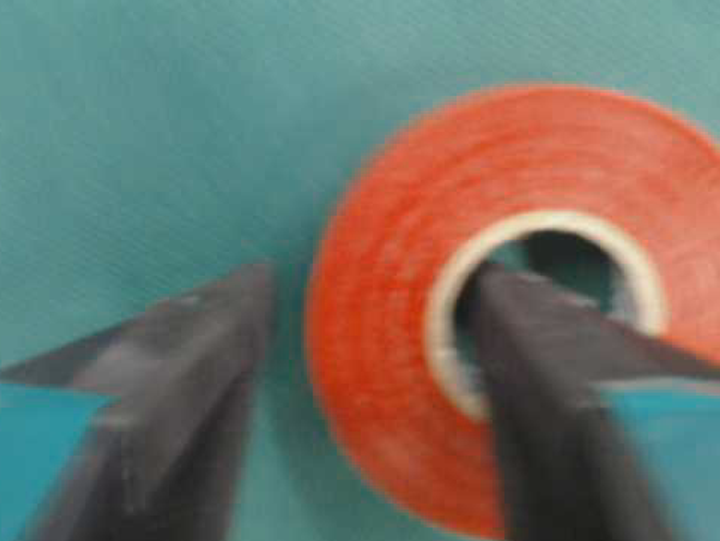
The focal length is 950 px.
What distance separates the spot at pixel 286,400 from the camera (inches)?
That's 6.7 inches.
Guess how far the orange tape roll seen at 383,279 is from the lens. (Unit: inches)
Around 5.4 inches.
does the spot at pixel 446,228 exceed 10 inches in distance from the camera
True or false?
false
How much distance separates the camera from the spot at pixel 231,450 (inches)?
Looks like 5.5 inches.
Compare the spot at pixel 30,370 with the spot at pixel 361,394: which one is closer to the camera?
The spot at pixel 30,370 is closer.
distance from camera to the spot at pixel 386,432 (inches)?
5.5 inches, roughly.
